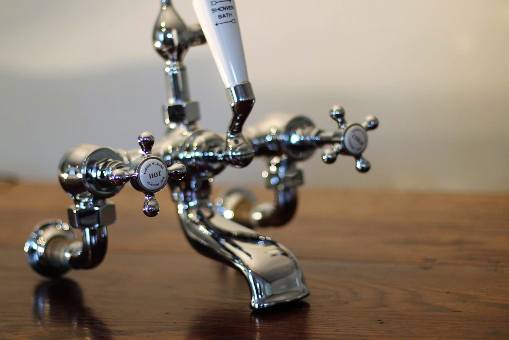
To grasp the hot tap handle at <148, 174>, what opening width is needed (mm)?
60 mm.
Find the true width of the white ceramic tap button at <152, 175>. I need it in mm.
24 mm.
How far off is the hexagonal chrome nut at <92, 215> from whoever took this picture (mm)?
772 mm.
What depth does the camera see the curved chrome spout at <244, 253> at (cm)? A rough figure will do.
75 cm.
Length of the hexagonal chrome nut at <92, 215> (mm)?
38 mm.
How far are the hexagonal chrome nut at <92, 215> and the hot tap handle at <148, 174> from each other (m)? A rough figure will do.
0.12 m.
